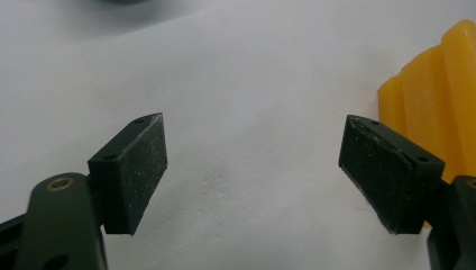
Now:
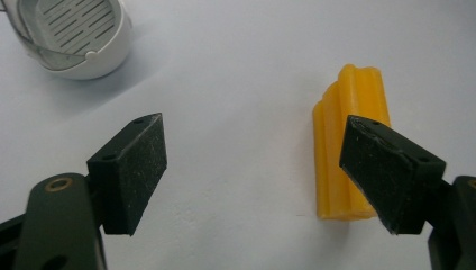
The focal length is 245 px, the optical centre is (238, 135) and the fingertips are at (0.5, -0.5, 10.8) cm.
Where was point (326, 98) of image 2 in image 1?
[408, 71]
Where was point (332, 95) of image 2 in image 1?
[427, 63]
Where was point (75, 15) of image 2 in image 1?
out of view
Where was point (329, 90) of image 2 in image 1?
[418, 59]
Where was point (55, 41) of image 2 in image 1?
out of view
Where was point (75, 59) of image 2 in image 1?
out of view
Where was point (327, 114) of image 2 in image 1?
[411, 89]
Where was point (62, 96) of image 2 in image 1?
[76, 14]
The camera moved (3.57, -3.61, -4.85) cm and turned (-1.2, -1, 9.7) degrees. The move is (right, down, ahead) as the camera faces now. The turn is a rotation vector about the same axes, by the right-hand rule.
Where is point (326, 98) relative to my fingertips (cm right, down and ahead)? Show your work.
Same point in image 1: (408, 71)
Lens distortion: small
Corrected for the turn = (408, 71) rotated by (1.2, 1, -9.7) degrees = (402, 36)
Disparity in x = 402 - 326 = 76 px
Pixels from centre = 402 - 238 = 164 px
Depth = (focal length · move right - pixels from centre · move ahead) / disparity = (245 · 3.57 - 164 · (-4.85)) / 76 = (874.65 - (-795.4)) / 76 = 1670.05 / 76 = 22.0 cm
Right of the camera = (x - centre x) · depth / focal length = (326 - 238) · 22.0 / 245 = 7.9 cm
Down from the camera = (y - centre y) · depth / focal length = (98 - 135) · 22.0 / 245 = -3.3 cm
Offset = (right, down, depth) - fingertips = (7.9, -3.3, 22.0) - (0.5, -0.5, 10.8) = (7.4, -2.8, 11.2) cm
Between the fingers? no
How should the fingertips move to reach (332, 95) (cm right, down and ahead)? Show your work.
Same point in image 1: (427, 63)
Lens distortion: small
Corrected for the turn = (427, 63) rotated by (1.2, 1, -9.7) degrees = (420, 24)
Disparity in x = 420 - 332 = 88 px
Pixels from centre = 420 - 238 = 182 px
Depth = (focal length · move right - pixels from centre · move ahead) / disparity = (245 · 3.57 - 182 · (-4.85)) / 88 = (874.65 - (-882.7)) / 88 = 1757.35 / 88 = 20.0 cm
Right of the camera = (x - centre x) · depth / focal length = (332 - 238) · 20.0 / 245 = 7.7 cm
Down from the camera = (y - centre y) · depth / focal length = (95 - 135) · 20.0 / 245 = -3.3 cm
Offset = (right, down, depth) - fingertips = (7.7, -3.3, 20.0) - (0.5, -0.5, 10.8) = (7.2, -2.8, 9.2) cm
Between the fingers? no
